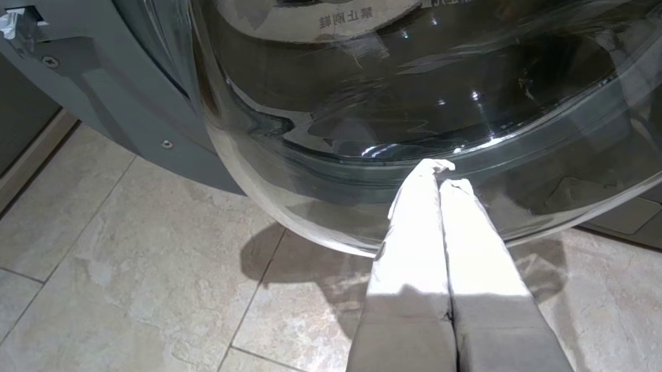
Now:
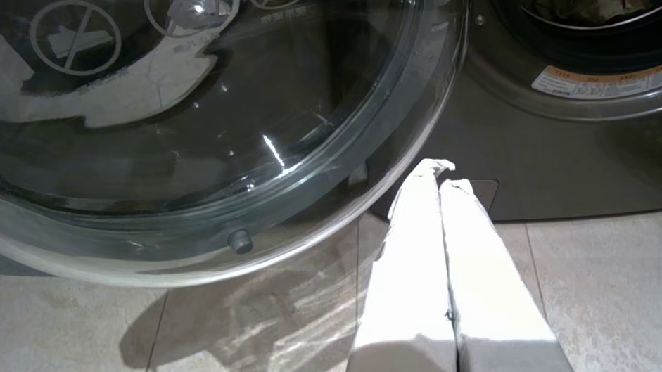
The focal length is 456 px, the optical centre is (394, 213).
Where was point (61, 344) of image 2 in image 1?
[192, 235]
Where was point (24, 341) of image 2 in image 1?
[164, 222]
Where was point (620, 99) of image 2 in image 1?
out of view
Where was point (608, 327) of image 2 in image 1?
out of view
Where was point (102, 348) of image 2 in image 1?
[225, 249]
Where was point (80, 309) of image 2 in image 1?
[214, 208]
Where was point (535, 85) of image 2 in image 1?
out of view
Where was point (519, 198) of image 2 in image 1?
out of view
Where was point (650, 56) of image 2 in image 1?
out of view
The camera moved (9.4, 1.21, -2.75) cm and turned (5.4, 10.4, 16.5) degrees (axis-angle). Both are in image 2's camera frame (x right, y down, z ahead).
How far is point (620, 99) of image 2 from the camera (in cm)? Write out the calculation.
Match in image 1: out of view, so can't triangulate
Estimated depth ~ 66.8 cm
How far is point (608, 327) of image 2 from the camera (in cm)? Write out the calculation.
Match in image 1: out of view, so can't triangulate
Estimated depth ~ 79.8 cm
